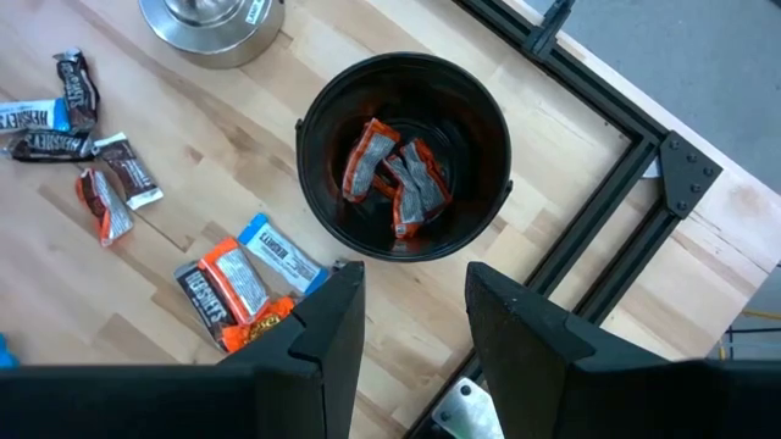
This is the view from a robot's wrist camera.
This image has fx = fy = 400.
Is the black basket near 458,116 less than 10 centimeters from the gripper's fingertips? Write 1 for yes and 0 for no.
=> 0
